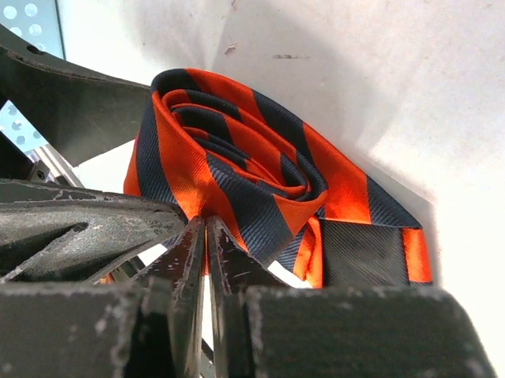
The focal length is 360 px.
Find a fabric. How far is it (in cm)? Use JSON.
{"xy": [231, 159], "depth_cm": 14.1}
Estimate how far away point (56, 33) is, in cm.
29.3
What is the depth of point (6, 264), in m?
0.131
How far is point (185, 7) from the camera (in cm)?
18.0
